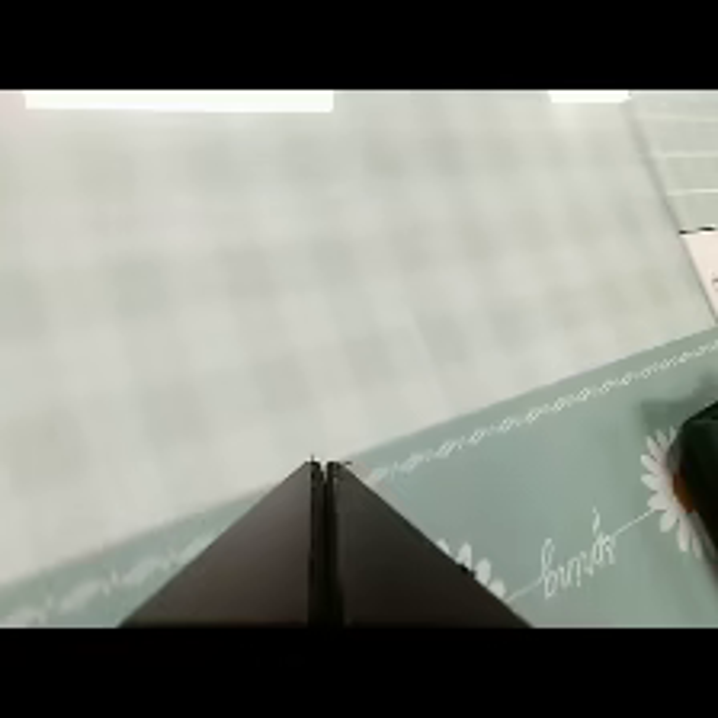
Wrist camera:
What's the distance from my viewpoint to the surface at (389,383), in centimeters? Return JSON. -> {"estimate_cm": 54.4}
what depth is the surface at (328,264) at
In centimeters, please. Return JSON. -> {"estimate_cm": 54.5}
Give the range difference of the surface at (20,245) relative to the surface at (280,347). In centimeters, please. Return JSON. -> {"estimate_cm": -7.2}
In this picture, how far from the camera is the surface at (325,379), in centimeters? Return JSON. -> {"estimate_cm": 51.6}
